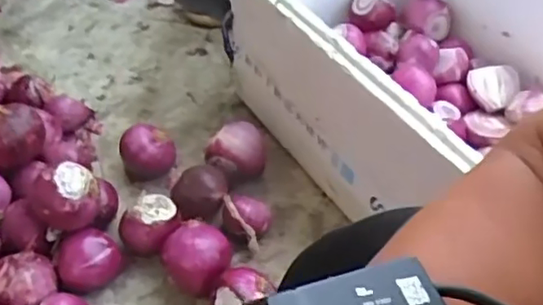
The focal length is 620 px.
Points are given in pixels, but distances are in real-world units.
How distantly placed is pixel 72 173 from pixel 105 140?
238mm

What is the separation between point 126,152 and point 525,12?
2.218ft

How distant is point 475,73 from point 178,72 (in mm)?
529

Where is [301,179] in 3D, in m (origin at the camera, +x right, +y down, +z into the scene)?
(0.048, 0.043, 1.001)

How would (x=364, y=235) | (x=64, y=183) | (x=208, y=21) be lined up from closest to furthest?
(x=364, y=235) < (x=64, y=183) < (x=208, y=21)

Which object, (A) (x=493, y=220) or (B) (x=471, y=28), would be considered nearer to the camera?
(A) (x=493, y=220)

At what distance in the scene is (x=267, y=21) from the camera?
0.90 metres

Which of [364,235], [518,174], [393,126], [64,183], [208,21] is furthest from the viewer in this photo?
[208,21]

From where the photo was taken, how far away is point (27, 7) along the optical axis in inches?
49.61

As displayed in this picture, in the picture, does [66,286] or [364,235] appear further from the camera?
[66,286]

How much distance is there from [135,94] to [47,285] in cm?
43.3

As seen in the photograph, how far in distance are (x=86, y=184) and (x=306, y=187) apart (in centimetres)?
35.4

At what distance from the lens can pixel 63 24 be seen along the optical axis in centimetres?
123.3

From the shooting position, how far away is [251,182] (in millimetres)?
968

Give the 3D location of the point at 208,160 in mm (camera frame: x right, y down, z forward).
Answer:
(-95, 12, 937)

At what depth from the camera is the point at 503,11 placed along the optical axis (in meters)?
1.02

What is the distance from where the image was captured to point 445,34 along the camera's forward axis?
3.623ft

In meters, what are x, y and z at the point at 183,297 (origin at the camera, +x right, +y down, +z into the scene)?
(-0.120, 0.196, 0.844)

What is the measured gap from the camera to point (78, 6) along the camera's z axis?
1.28 metres

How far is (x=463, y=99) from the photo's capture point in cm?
101.2

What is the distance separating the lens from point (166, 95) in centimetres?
113.2

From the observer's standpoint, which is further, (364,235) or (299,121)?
(299,121)

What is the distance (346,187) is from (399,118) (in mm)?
220
